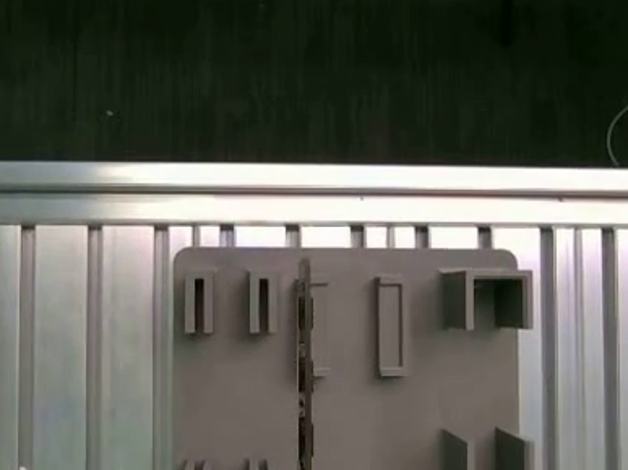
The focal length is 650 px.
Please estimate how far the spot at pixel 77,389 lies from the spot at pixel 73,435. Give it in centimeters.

I'd say 2.7 cm.

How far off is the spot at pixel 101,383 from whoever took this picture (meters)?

It's 0.368 m away.

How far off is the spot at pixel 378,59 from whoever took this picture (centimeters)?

126.1 cm.

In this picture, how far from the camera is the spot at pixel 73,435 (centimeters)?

Maybe 36.3 cm.

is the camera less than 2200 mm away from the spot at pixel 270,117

Yep.

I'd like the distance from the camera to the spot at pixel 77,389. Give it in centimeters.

The depth is 36.6 cm.

